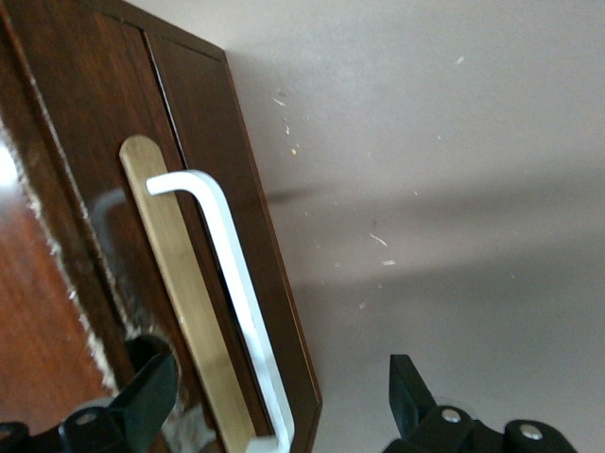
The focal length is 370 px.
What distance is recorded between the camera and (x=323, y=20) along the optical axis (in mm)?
278

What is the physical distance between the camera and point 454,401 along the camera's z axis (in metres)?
0.341

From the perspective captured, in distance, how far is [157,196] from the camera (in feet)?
0.571

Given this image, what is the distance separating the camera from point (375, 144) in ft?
0.968

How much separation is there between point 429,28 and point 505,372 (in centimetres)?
29.4

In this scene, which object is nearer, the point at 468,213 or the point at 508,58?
the point at 508,58

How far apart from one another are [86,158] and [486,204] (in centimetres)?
27.2

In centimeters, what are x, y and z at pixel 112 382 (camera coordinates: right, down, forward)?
(-7.4, 5.8, 13.8)

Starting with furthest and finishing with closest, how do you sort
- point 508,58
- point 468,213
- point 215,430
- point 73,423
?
1. point 468,213
2. point 508,58
3. point 215,430
4. point 73,423

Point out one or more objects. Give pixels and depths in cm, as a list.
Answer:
- drawer (204, 203): 17.0 cm

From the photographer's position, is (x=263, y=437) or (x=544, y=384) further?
(x=544, y=384)

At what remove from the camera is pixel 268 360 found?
0.188 m

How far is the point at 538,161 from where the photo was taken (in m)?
0.274

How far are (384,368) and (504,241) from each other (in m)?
0.160

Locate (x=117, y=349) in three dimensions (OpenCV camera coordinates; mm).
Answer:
(-73, 46, 141)

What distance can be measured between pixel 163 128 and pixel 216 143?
62 millimetres

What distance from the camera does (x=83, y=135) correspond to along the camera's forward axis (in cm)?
14.3

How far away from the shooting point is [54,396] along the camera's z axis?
14.6cm
